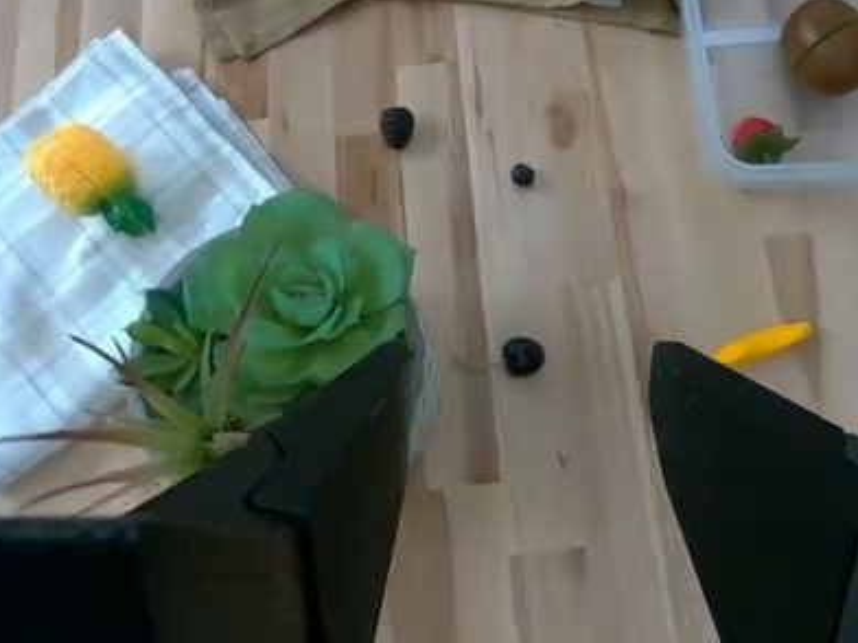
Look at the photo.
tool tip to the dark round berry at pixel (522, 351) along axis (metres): 0.279
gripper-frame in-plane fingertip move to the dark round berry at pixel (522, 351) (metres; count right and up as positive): (0.014, -0.141)
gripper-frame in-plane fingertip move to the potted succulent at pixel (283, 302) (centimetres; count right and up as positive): (-9.1, -6.1)
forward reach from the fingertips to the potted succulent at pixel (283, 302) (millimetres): 168
